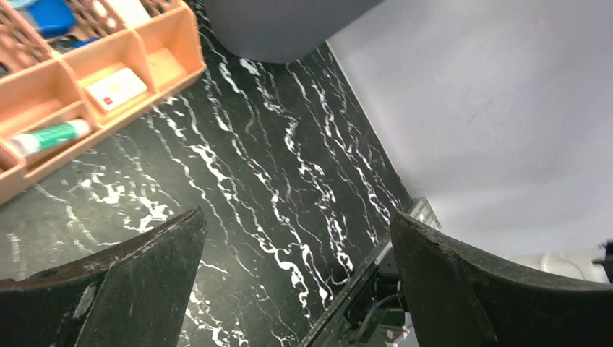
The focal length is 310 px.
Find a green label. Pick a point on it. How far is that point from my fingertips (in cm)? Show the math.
Where the fingertips would meet: at (296, 216), depth ≈ 14.9 cm
Green label: at (52, 136), depth ≈ 28.5 cm
Ahead = object depth − fingertip depth = 28.5 − 14.9 = 13.6 cm
Right of the fingertips ≈ -22.8 cm
Down from the fingertips ≈ -5.5 cm
Distance = √(ahead² + right² + down²) = √(13.6² + (-22.8)² + (-5.5)²) = 27.1 cm
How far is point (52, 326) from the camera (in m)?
0.059
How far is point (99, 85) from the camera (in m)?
0.335
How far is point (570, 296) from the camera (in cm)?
4.8
